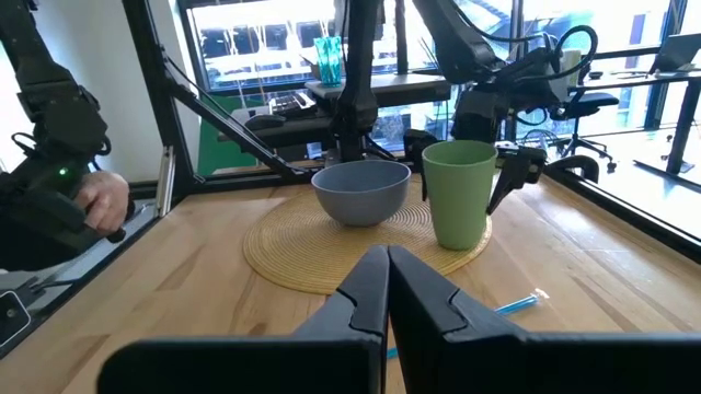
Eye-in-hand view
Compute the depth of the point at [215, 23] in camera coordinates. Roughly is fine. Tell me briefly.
Depth: 3.16 m.
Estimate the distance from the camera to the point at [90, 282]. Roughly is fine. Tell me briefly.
Maybe 0.45 m.
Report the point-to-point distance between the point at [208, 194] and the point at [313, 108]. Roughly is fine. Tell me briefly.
Just about 0.52 m.
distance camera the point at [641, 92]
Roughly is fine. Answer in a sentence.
The depth is 3.45 m.
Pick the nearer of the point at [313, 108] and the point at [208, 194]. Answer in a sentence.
The point at [208, 194] is in front.
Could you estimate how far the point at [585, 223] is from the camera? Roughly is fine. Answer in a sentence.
It's about 0.49 m away.
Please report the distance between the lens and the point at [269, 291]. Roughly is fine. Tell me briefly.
0.40 m from the camera.
